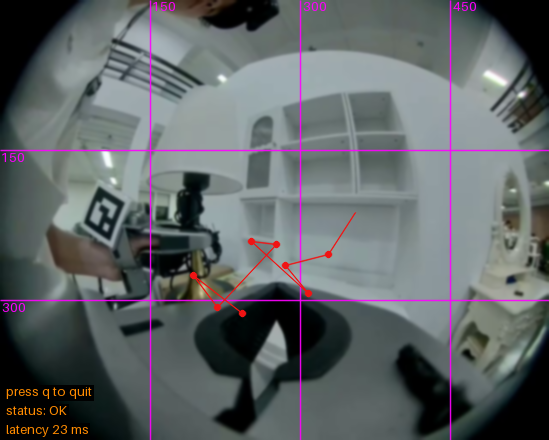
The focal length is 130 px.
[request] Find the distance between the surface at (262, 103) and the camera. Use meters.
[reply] 1.101 metres
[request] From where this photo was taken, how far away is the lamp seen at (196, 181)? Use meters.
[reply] 0.182 metres
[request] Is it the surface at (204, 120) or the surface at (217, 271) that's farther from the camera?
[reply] the surface at (217, 271)
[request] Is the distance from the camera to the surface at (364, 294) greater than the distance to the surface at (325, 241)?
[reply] no
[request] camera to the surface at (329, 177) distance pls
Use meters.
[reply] 0.814 metres
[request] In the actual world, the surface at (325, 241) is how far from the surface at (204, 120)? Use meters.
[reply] 0.868 metres
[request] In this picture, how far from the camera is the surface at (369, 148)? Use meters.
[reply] 0.606 metres
